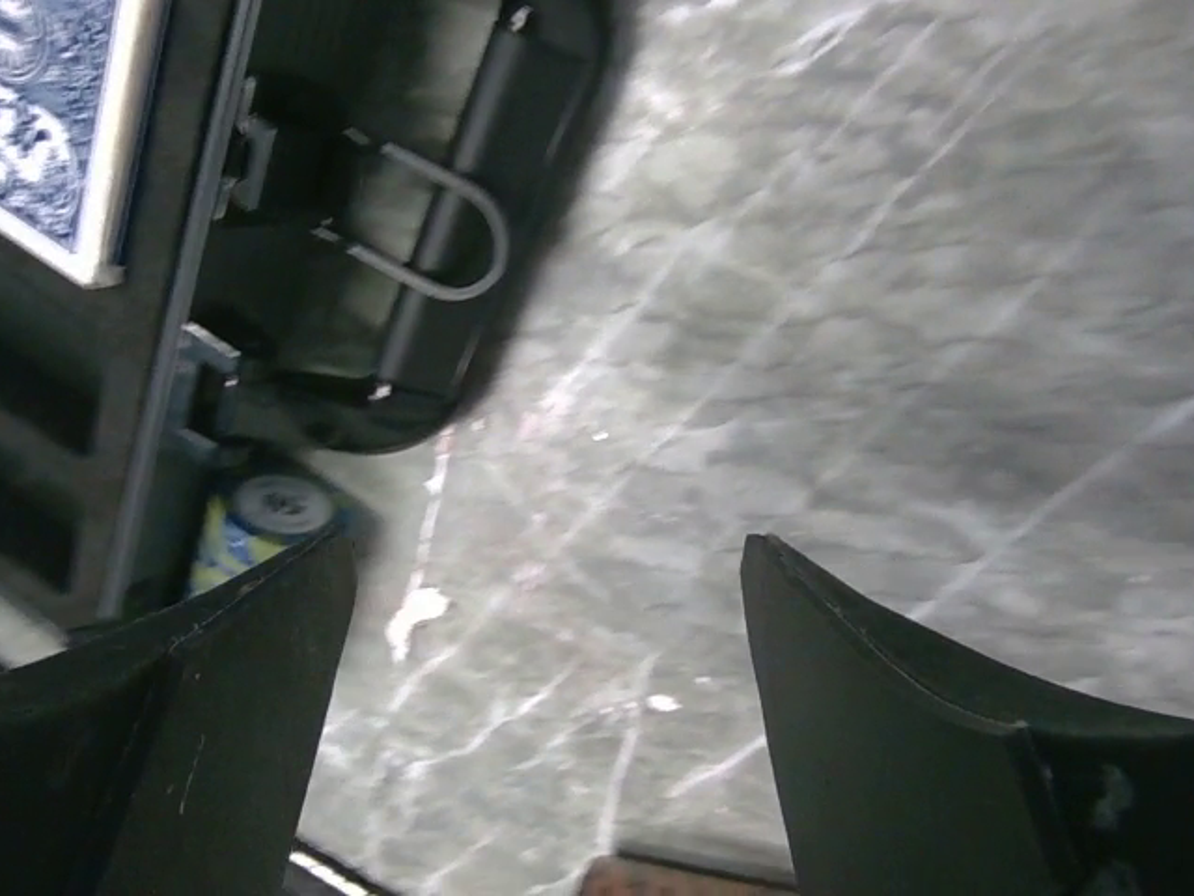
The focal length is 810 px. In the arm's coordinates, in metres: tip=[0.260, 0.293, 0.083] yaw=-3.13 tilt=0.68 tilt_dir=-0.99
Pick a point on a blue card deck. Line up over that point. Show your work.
Blue card deck: pixel (25, 73)
Going straight down, the gripper lands at: (665, 438)
Gap right in the picture ~ -0.125 m
Gap up in the picture ~ 0.087 m
Picture right, in the arm's axes = (cos(yaw), sin(yaw)) = (cos(-3.13), sin(-3.13)) = (-1.000, -0.012)
Picture up, in the arm's axes = (-sin(yaw), cos(yaw)) = (0.012, -1.000)
Move = gap right * picture right + gap up * picture up = -0.125 * (-1.000, -0.012) + 0.087 * (0.012, -1.000) = (0.126, -0.085) m
Goal = tip + move = (0.260, 0.293) + (0.126, -0.085) = (0.386, 0.208) m
Distance to move = sqrt(0.126**2 + (-0.085)**2) = 0.152 m
Lined up already (within 0.02 m)? 0.152 >= 0.02, so no
